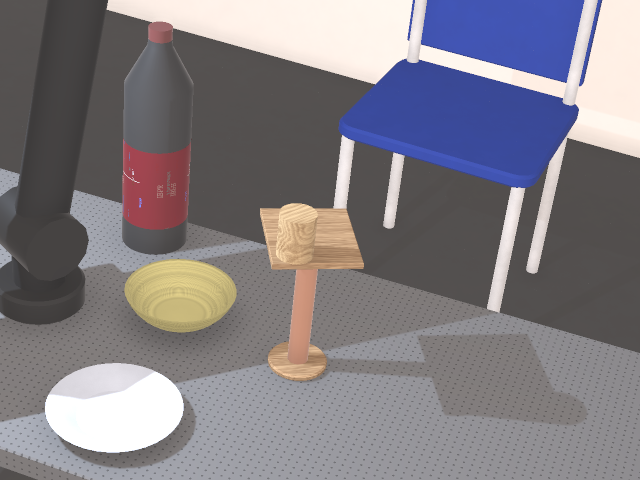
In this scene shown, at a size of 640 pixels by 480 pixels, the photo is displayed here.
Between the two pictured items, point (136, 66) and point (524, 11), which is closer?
point (136, 66)

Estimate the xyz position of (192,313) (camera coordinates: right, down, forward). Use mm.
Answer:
(-160, 92, 1624)

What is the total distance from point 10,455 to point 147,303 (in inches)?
11.83

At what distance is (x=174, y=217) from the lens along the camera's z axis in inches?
67.48

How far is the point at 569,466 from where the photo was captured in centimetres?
145.5

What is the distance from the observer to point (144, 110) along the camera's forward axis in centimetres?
161.9

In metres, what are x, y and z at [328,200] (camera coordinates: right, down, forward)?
(0.022, -0.103, 3.364)

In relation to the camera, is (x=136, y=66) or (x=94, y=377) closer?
(x=94, y=377)

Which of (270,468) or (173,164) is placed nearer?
(270,468)

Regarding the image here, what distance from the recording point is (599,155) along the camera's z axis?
12.203ft

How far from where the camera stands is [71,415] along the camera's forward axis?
4.719 feet

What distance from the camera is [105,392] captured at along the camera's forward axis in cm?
148.1

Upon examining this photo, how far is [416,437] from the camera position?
147.2cm

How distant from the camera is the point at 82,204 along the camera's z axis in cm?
182.3

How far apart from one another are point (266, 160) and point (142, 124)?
1884 millimetres

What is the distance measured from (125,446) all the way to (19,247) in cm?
28.9

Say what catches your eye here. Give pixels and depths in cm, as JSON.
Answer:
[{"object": "bottle", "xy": [157, 147], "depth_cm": 164.5}, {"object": "bowl", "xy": [180, 294], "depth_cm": 165.4}]

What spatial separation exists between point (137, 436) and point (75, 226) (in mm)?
277
